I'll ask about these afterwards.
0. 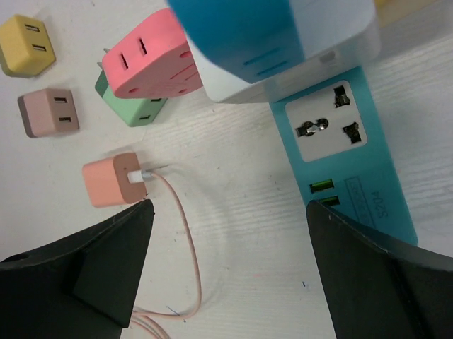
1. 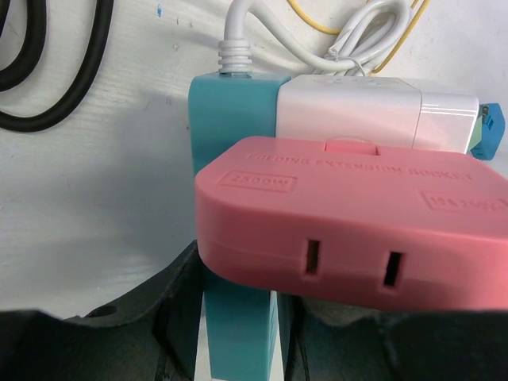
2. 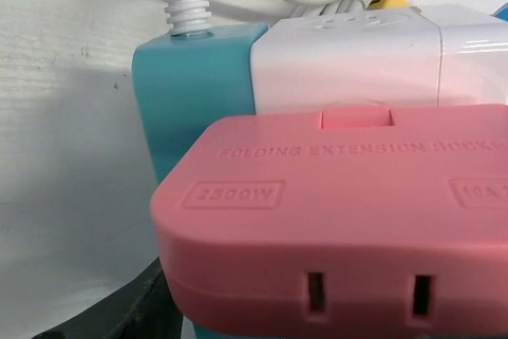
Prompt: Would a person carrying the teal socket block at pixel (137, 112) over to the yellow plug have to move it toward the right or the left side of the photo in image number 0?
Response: left

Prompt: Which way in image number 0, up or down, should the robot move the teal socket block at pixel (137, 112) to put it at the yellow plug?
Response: up

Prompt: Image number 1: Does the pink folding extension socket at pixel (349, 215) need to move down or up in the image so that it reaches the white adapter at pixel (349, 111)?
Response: up

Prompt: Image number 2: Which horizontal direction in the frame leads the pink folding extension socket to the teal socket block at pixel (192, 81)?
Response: left

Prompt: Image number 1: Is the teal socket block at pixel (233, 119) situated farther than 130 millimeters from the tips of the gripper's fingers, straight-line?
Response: no

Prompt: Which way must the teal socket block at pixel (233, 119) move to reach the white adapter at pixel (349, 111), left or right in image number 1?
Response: right

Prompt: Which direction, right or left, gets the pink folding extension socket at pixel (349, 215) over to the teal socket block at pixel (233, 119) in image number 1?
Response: left

